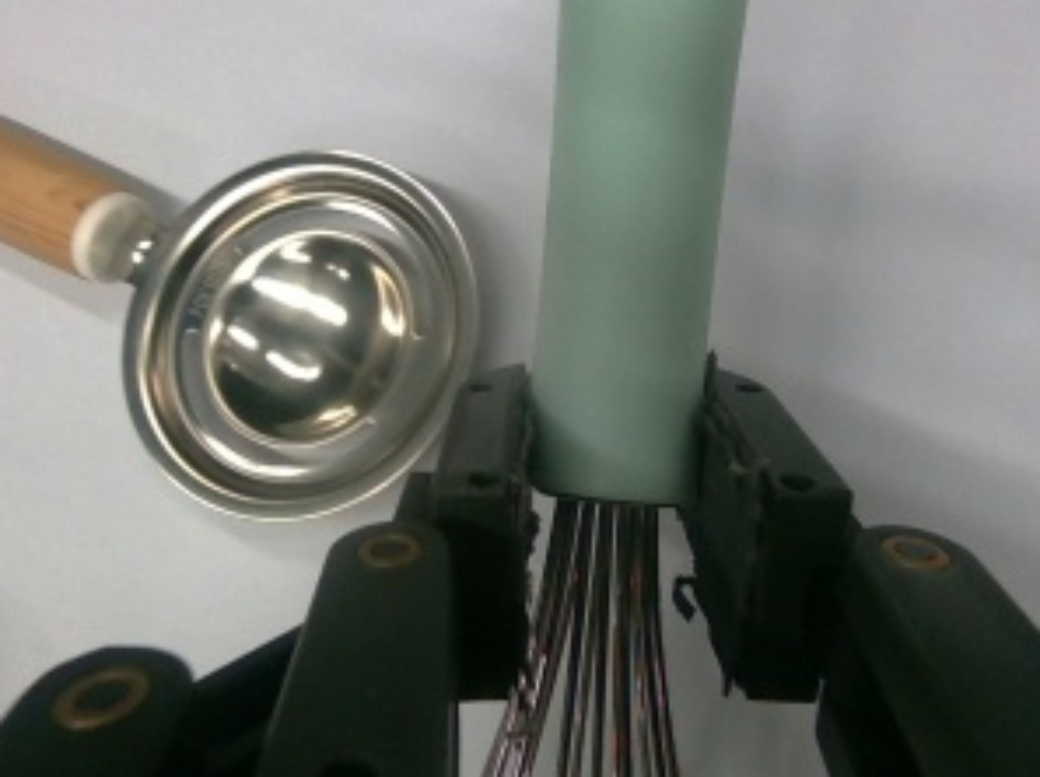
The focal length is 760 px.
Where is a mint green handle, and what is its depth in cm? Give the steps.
Position in the image: (649, 29)
Opposite edges: (547, 230), (714, 243)
Apparent size = sqrt((714 - 547)**2 + (243 - 230)**2) = 168 px
True size ~ 2.1 cm
Distance = focal length * true size / apparent size = 760 * 2.1 / 168 = 9.5 cm
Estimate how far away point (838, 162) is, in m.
0.150
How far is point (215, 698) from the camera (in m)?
0.062
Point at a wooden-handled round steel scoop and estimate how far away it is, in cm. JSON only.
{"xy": [302, 306], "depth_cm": 14.6}
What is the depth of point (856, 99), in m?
0.152
